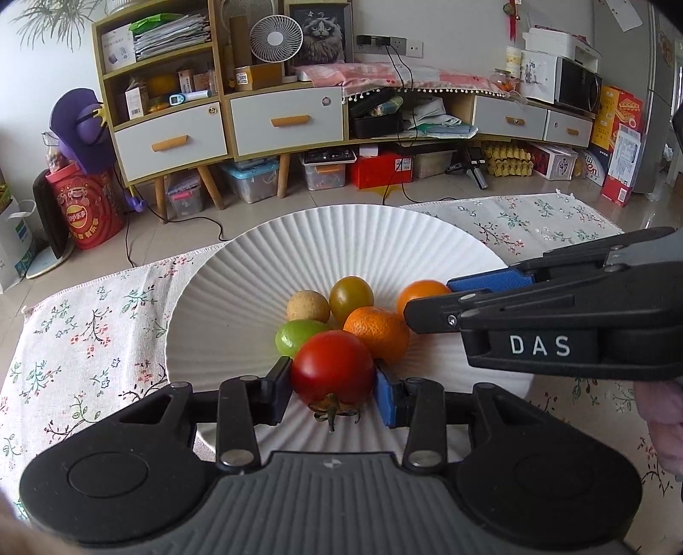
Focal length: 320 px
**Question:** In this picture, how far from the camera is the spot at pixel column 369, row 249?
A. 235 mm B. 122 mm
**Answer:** A

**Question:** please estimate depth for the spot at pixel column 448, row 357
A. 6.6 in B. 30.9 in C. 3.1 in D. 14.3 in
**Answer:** A

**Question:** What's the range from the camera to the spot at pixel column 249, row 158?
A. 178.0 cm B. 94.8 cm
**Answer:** B

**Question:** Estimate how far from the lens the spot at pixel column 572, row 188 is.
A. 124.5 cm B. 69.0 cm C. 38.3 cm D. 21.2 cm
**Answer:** A

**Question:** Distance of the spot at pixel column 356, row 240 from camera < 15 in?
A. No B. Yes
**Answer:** B

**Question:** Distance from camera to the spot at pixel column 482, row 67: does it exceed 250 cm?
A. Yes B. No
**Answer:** B

